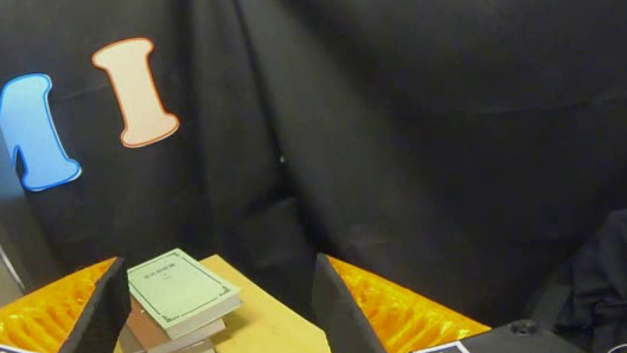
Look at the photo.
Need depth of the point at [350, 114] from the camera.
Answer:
0.898 meters
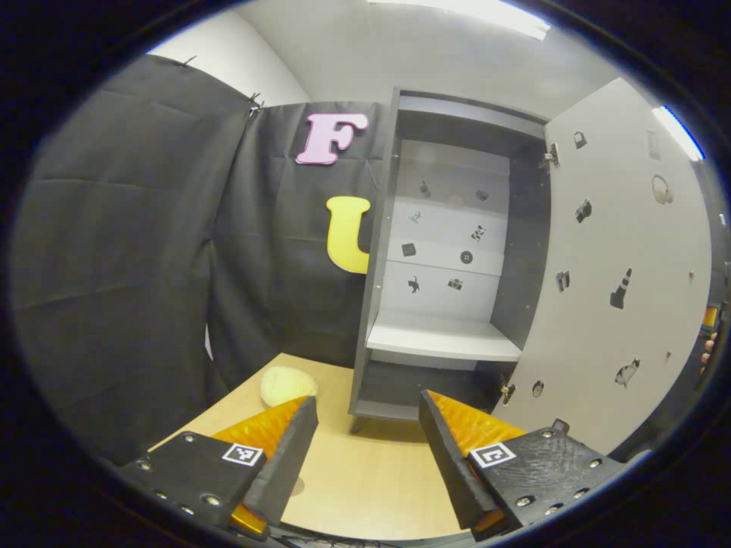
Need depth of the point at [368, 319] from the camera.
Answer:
0.459 meters
